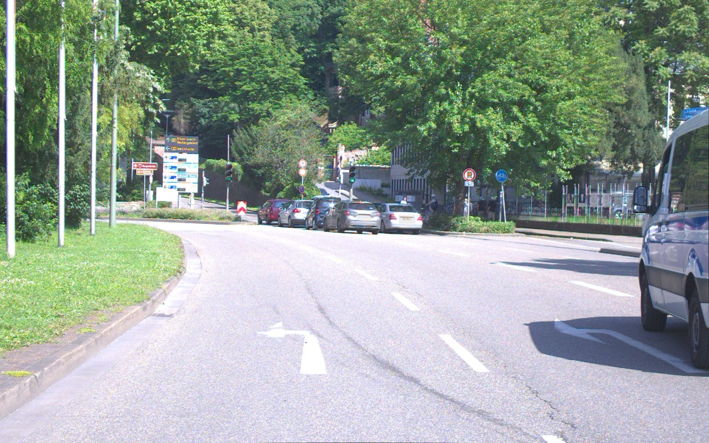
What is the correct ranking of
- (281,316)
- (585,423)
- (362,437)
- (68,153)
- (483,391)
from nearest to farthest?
1. (362,437)
2. (585,423)
3. (483,391)
4. (281,316)
5. (68,153)

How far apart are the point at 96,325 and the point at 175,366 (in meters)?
2.20

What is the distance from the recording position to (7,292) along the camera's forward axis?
15718 mm

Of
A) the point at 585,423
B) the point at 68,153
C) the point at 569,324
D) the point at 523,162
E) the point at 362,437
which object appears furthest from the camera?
the point at 523,162

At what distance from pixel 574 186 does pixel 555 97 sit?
47.4 feet

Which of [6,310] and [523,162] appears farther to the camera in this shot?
[523,162]

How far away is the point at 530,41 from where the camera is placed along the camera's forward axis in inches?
2496

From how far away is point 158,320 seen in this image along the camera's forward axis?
1565 centimetres

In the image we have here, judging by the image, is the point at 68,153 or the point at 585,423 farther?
the point at 68,153

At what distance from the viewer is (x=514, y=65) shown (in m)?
58.4

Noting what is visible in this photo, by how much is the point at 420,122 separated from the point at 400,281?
43.3 m

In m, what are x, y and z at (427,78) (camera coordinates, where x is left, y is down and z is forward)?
(-3.43, -6.29, 57.98)

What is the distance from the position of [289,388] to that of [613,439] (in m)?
2.95

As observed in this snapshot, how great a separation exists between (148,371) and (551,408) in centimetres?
378

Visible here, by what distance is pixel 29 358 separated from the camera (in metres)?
10.7

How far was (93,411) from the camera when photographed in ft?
29.3

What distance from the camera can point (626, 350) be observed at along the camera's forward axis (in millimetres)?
12657

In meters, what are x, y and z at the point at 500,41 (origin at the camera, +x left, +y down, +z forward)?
(-6.88, -8.07, 58.75)

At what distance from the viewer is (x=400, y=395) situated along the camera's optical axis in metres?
9.70

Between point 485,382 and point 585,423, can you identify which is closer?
point 585,423

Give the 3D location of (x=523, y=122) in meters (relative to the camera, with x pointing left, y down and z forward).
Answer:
(-8.14, -4.47, 59.93)

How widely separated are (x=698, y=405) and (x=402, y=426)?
234 cm

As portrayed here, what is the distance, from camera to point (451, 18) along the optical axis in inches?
2274
